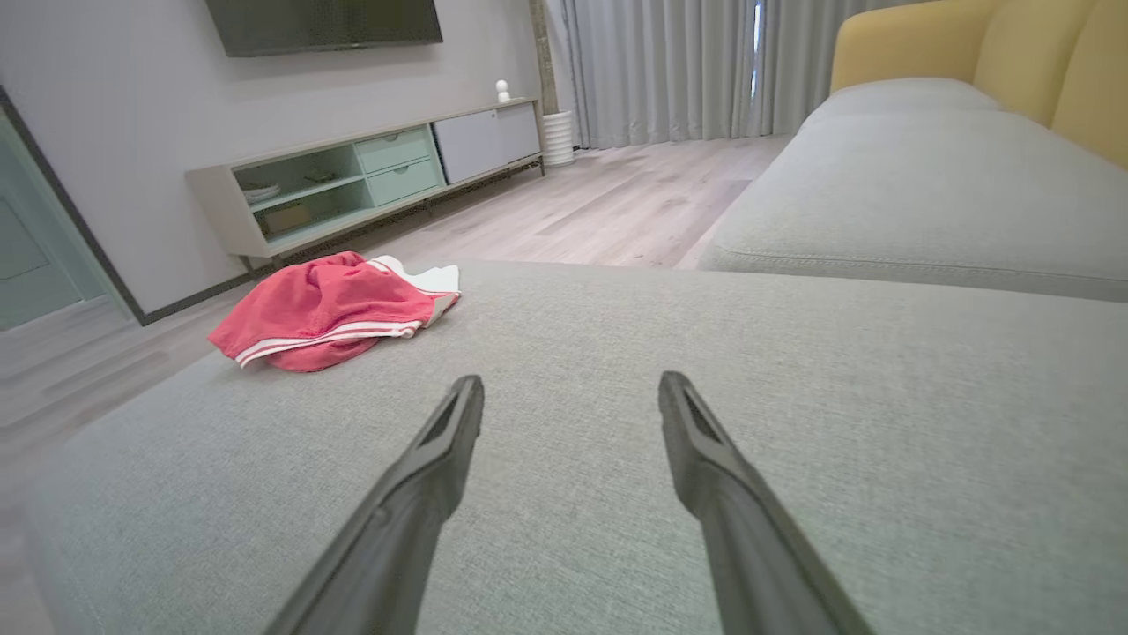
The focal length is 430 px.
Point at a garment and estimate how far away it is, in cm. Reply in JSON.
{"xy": [342, 301], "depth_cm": 37.5}
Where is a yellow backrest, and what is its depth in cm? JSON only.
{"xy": [1027, 56], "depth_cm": 118.9}
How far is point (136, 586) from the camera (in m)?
0.23
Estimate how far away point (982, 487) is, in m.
0.17
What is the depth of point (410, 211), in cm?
263.6
